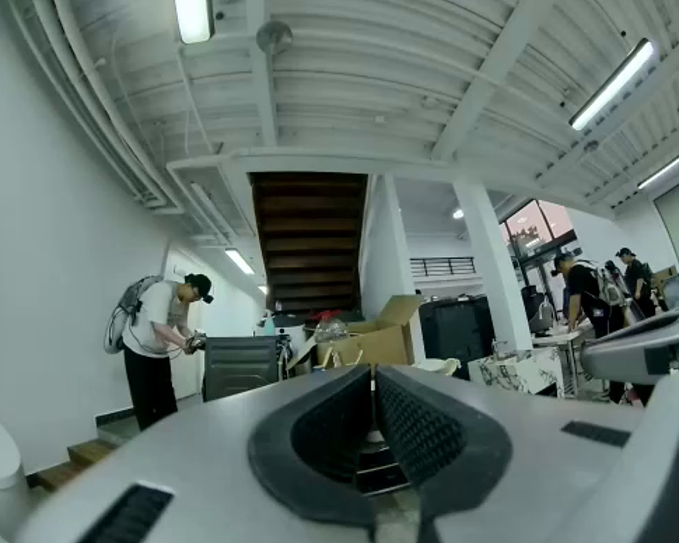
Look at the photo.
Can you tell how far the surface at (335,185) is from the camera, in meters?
2.27
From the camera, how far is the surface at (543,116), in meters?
1.31
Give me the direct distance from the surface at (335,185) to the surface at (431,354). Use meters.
2.00
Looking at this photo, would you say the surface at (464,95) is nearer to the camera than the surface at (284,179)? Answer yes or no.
yes
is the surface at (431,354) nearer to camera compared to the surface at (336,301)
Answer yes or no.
yes
